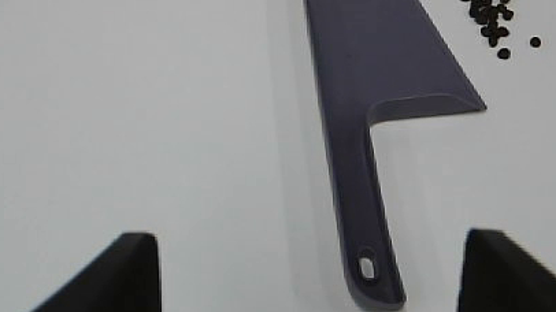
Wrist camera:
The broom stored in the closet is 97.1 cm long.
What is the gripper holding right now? Nothing
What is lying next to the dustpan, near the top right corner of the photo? Small, dark, round pieces
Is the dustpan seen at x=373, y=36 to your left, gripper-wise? No
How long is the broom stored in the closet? 97.1 cm
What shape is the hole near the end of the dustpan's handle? The hole is an elongated oval.
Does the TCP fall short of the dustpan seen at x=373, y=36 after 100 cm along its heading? No
